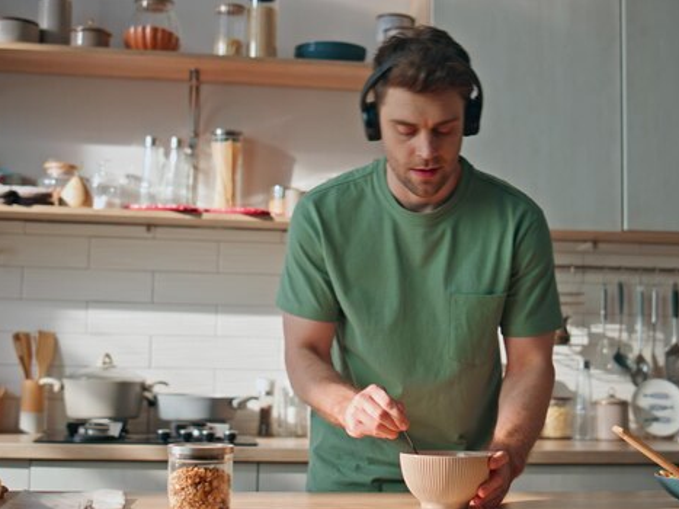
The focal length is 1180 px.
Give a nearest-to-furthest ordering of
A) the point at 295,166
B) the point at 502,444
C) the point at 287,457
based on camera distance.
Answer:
the point at 502,444 < the point at 287,457 < the point at 295,166

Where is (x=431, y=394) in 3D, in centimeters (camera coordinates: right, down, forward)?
(18, 28, 232)

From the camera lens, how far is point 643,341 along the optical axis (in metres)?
4.33

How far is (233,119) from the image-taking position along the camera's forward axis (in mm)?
4217

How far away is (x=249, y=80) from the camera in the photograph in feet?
13.7

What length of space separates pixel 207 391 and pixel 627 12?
6.40 ft

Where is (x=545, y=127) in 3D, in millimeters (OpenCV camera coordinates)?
(691, -426, 3939)

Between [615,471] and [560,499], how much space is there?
1.67 m

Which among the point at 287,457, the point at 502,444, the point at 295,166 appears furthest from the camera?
the point at 295,166

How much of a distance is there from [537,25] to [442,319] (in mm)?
1951

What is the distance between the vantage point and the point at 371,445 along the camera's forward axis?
91.0 inches

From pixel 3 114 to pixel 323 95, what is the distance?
1.12 meters

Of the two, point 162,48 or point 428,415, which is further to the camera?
point 162,48

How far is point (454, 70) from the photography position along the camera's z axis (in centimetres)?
220

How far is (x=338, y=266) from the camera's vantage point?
232 cm

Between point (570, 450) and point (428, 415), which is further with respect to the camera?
point (570, 450)

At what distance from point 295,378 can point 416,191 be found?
0.43 m

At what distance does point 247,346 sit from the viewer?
417 cm

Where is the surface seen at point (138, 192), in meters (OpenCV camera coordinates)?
(-0.69, -0.21, 4.12)

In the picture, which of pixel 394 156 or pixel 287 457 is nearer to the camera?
pixel 394 156

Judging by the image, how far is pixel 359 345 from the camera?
2.34m

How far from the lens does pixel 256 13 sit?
158 inches

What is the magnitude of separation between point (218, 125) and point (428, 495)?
2.58 metres
